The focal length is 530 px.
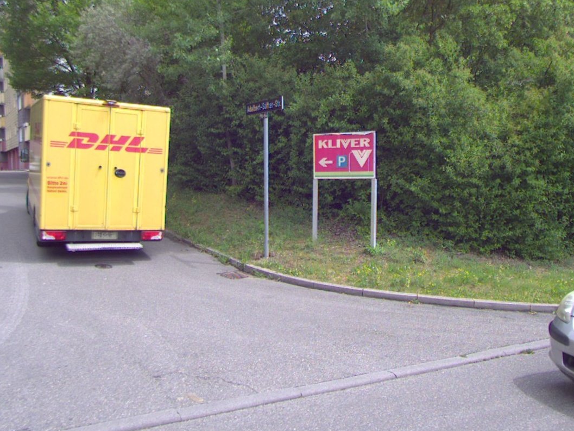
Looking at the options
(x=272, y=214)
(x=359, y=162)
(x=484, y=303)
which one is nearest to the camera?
(x=484, y=303)

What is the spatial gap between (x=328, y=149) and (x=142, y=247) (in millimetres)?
3850

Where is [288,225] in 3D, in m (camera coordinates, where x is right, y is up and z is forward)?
(0.03, -0.19, 11.14)

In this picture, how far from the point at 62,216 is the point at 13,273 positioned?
1.15 meters

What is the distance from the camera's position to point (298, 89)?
40.5ft

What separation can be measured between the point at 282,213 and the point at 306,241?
1931 millimetres

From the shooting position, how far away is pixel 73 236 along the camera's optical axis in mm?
8564

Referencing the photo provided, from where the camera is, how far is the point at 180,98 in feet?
50.2

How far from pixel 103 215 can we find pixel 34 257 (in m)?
1.37

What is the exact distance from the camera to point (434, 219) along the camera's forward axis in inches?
449

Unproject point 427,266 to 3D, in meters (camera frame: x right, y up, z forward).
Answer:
(2.38, -0.83, 9.23)

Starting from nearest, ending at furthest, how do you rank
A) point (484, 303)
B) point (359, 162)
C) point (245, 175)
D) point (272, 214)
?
1. point (484, 303)
2. point (359, 162)
3. point (272, 214)
4. point (245, 175)

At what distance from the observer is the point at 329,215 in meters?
11.8

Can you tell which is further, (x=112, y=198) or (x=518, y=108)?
(x=518, y=108)

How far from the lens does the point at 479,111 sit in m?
10.1

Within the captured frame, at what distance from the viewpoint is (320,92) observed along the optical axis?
36.0ft

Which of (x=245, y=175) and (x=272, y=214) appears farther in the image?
(x=245, y=175)

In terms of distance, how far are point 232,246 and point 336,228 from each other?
2184 mm

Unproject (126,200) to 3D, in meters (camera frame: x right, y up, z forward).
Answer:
(-2.70, 0.24, 8.88)

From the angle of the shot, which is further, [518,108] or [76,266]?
[518,108]

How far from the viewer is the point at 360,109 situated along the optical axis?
11.0 metres

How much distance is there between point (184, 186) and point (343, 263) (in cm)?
721

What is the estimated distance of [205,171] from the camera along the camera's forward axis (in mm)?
14380
